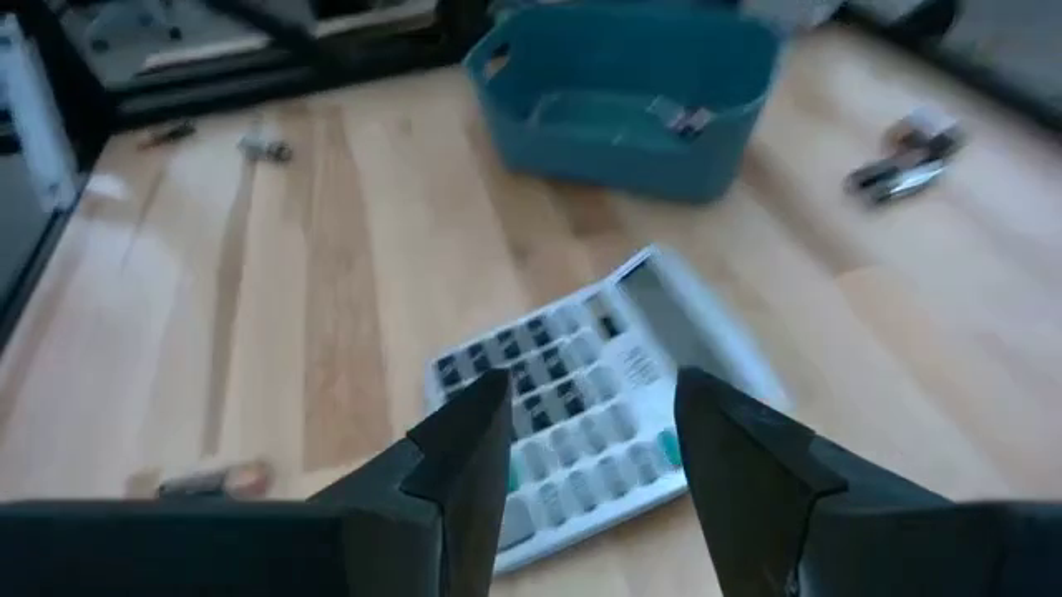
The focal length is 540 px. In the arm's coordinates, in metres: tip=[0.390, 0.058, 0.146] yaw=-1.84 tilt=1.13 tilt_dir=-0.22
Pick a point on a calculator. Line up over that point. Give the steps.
Calculator: at (573, 407)
Going straight down, the gripper lands: below the picture
Offset right in the picture ≈ -0.007 m
Offset up in the picture ≈ 0.075 m
Picture right, in the arm's axes = (cos(yaw), sin(yaw)) = (cos(-1.84), sin(-1.84)) = (-0.266, -0.964)
Picture up, in the arm's axes = (-sin(yaw), cos(yaw)) = (0.964, -0.266)
Move = offset right × picture right + offset up × picture up = -0.007 × (-0.266, -0.964) + 0.075 × (0.964, -0.266) = (0.074, -0.013) m
Target = tip + move = (0.390, 0.058) + (0.074, -0.013) = (0.464, 0.045) m
Length of the move = √(0.074² + (-0.013)²) = 0.075 m
Lined up before moving (within 0.02 m)? 0.075 ≥ 0.02, so no
